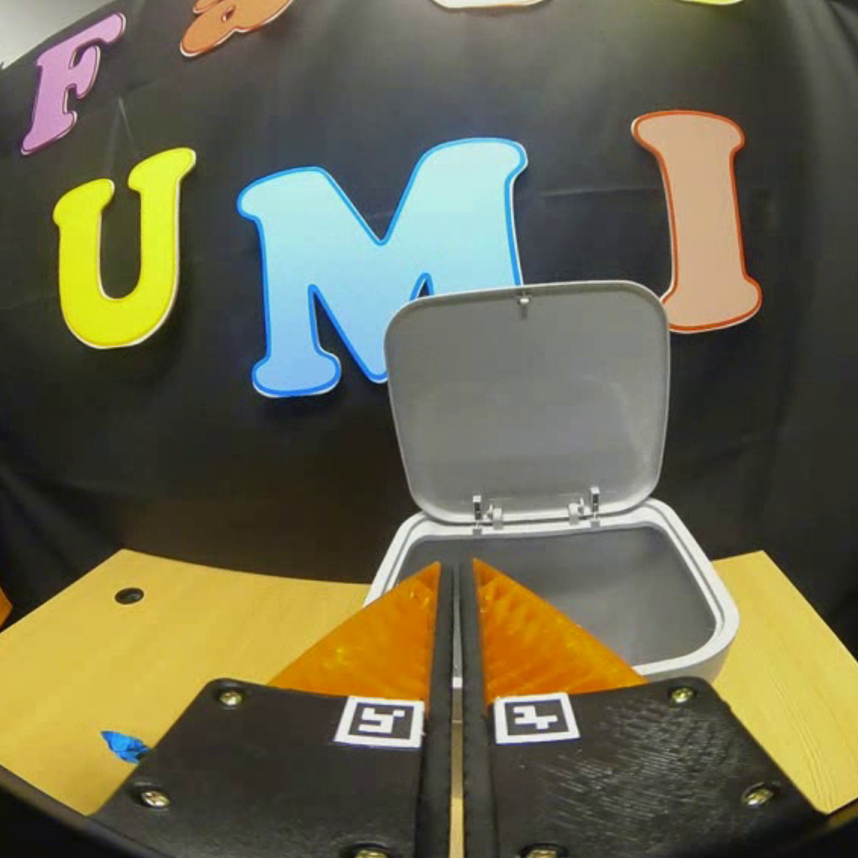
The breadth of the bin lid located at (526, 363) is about 18.7 cm.
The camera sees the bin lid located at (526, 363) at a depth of 30.9 cm.
